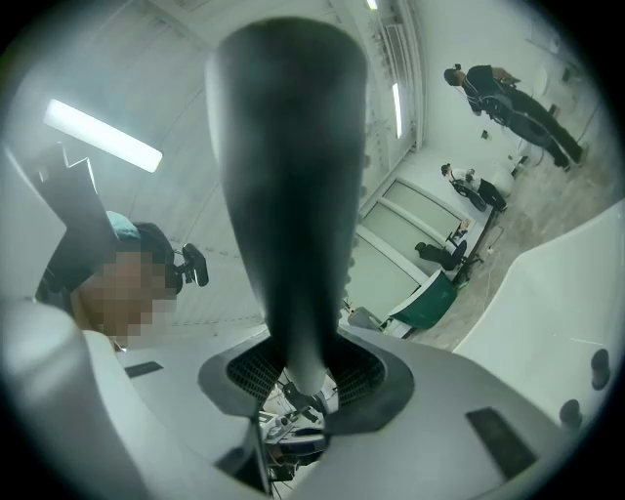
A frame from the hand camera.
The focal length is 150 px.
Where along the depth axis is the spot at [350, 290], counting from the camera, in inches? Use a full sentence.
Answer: The estimated depth of the spot at [350, 290] from the camera is 126.1 inches.
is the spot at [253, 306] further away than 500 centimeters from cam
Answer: No
